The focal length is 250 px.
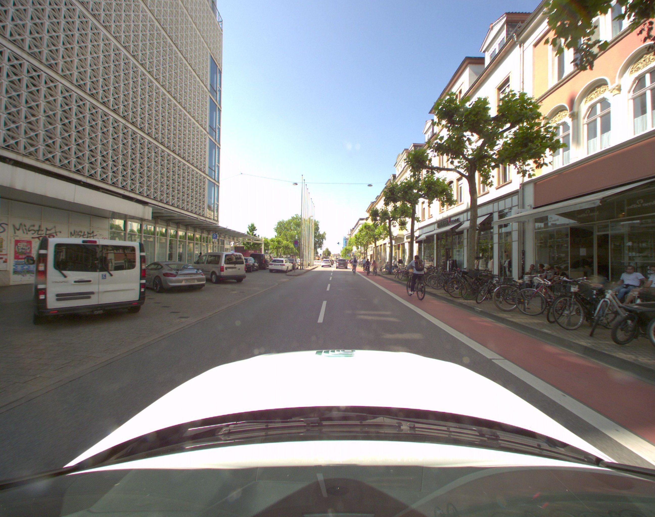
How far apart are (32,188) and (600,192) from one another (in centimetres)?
2114

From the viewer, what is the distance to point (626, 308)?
13.6ft

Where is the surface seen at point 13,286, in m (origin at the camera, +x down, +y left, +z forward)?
(1.23, 13.37, 10.28)

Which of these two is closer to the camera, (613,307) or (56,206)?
(613,307)

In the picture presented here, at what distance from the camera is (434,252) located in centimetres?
2446

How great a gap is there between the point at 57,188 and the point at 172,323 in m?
8.98

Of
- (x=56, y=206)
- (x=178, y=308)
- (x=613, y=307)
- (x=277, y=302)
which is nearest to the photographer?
(x=613, y=307)

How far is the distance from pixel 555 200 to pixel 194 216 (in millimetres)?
25322

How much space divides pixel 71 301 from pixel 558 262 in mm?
19334

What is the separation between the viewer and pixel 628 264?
8669 mm

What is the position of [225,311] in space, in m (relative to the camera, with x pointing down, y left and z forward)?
(1.61, 3.17, 7.31)

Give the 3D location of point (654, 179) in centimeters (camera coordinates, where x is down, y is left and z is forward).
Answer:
(-223, -935, 710)

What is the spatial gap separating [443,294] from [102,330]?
432 inches

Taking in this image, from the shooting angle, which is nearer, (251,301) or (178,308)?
(178,308)

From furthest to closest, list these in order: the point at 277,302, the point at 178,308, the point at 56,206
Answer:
the point at 56,206
the point at 277,302
the point at 178,308

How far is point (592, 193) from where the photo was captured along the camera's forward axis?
9.85 metres

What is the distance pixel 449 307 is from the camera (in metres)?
8.14

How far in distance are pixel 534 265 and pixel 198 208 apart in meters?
25.3

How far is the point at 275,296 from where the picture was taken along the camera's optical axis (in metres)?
10.2

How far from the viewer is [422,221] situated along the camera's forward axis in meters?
28.7

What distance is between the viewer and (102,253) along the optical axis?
5722 mm

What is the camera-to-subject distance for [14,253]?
10.4m
